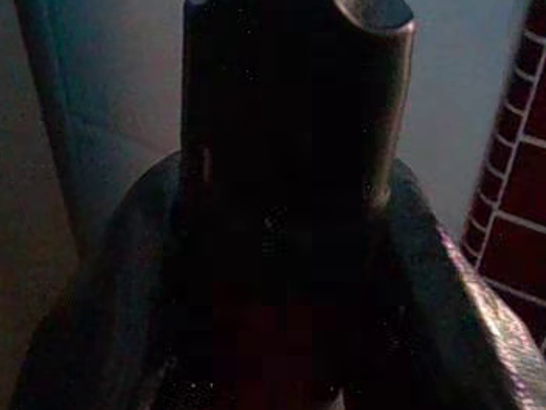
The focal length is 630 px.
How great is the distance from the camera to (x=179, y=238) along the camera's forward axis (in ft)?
0.233

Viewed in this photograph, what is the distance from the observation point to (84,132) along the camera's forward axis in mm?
574

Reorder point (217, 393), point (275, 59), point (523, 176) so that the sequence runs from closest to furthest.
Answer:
point (275, 59) < point (217, 393) < point (523, 176)

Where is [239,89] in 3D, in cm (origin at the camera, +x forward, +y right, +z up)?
(6.2, -0.3, 1.2)

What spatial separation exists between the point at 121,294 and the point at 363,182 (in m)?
0.027

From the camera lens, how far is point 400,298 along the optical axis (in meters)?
0.067

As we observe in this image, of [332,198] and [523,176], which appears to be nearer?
[332,198]

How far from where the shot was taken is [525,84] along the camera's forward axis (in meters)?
0.305

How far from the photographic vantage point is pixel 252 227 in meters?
0.069

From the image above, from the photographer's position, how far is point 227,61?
0.203 feet

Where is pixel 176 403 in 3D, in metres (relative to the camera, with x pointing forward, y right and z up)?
(0.065, -0.010, -0.020)

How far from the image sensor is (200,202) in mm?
69

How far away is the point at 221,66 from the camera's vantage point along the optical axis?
2.46 inches

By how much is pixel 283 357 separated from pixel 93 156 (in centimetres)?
54.3

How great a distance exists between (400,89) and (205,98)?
0.020 meters

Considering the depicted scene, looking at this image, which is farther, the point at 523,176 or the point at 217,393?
the point at 523,176

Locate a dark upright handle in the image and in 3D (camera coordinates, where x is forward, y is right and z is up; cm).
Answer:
(281, 19), at (5.9, 0.1, 1.7)

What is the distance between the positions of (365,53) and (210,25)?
0.015 m
